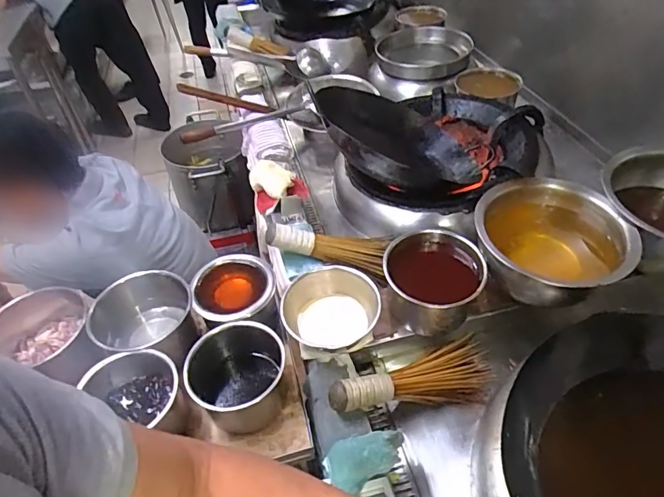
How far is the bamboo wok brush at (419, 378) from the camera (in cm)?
76.8
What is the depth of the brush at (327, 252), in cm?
95.1
